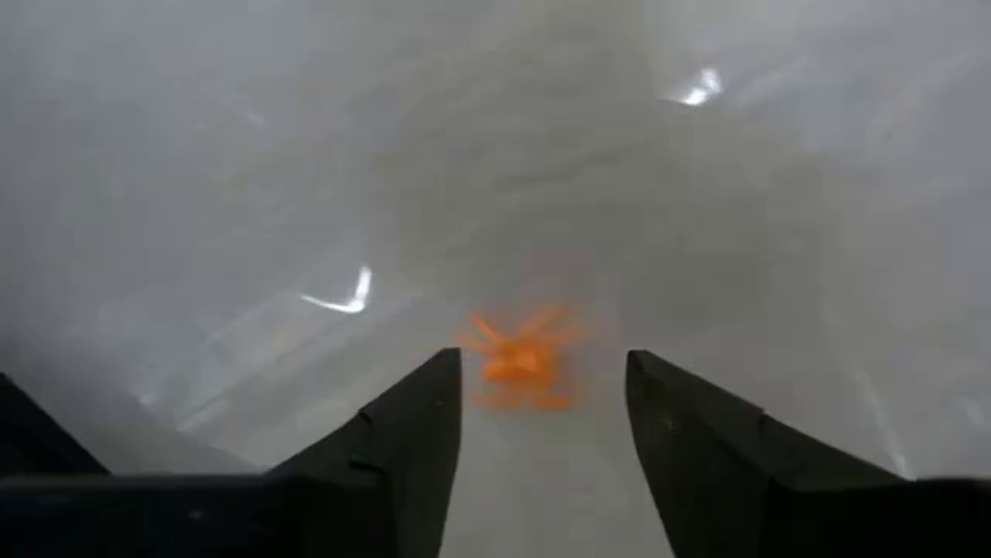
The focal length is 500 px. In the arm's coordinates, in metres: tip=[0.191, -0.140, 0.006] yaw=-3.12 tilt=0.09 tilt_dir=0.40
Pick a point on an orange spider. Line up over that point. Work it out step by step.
Orange spider: at (519, 360)
Spot straight below the gripper: (546, 338)
Gap right in the image ≈ -0.007 m
Gap up in the image ≈ -0.007 m
Image right, in the arm's axes = (cos(yaw), sin(yaw)) = (cos(-3.12), sin(-3.12)) = (-1.000, -0.022)
Image up, in the arm's axes = (-sin(yaw), cos(yaw)) = (0.022, -1.000)
Move = gap right × image right + gap up × image up = -0.007 × (-1.000, -0.022) + (-0.007) × (0.022, -1.000) = (0.007, 0.007) m
New position = tip + move = (0.191, -0.140) + (0.007, 0.007) = (0.198, -0.133) m
Distance to move = √(0.007² + 0.007²) = 0.010 m
Already lined up (within 0.02 m)? 0.010 < 0.02, so yes
